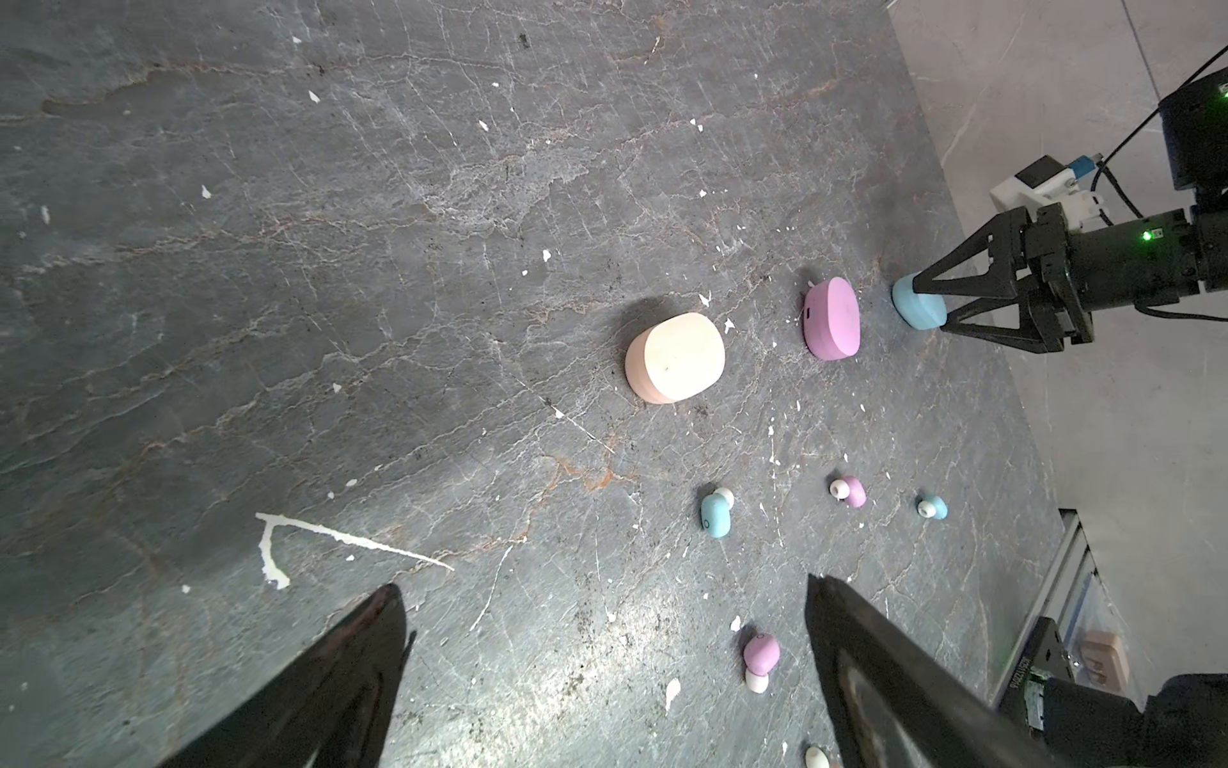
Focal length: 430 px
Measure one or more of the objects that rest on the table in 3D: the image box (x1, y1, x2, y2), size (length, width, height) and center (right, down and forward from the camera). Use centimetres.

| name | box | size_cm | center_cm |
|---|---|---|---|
| beige rounded block | [626, 312, 725, 404] | [5.8, 3.9, 2.7] | [3.1, -1.3, 24.0] |

